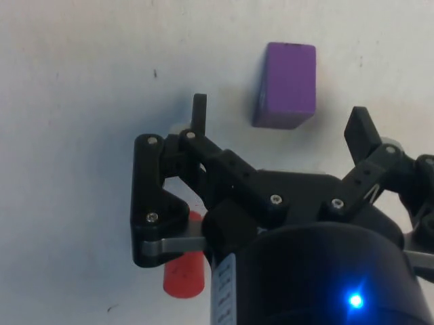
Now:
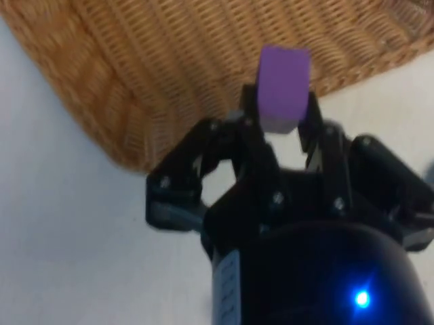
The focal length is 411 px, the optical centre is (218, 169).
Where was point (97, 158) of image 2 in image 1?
out of view
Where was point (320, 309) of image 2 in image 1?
on the gripper
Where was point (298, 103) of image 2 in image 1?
moved
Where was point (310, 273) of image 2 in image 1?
on the gripper
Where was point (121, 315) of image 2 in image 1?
[6, 273]
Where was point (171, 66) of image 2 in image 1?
out of view
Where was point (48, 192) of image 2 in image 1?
out of view
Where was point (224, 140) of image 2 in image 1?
moved
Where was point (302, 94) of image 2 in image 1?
moved
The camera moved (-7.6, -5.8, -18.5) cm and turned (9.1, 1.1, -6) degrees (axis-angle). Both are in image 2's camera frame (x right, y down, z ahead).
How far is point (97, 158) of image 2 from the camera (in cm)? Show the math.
In image 1: out of view, so can't triangulate
Estimated depth: about 41.0 cm
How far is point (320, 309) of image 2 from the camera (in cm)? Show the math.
In image 1: it moves with the camera, so can't triangulate
Estimated depth: about 10.1 cm
